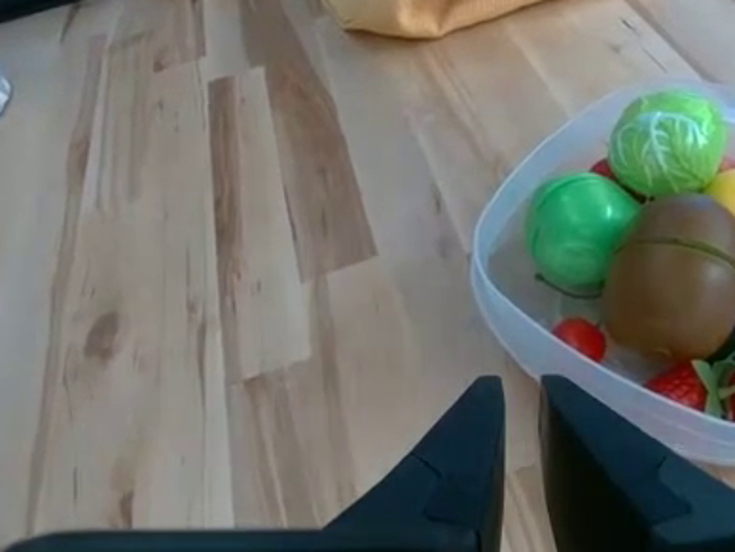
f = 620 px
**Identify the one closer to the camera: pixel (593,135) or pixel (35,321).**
Pixel (593,135).

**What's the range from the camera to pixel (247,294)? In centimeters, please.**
About 34.8 cm from the camera.

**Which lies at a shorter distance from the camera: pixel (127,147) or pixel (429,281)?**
It looks like pixel (429,281) is nearer.

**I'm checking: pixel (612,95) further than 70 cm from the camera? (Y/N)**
N.

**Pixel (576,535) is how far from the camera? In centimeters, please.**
The camera is 7.7 cm from pixel (576,535).

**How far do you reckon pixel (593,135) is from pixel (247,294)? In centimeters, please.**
I'd say 19.9 cm.

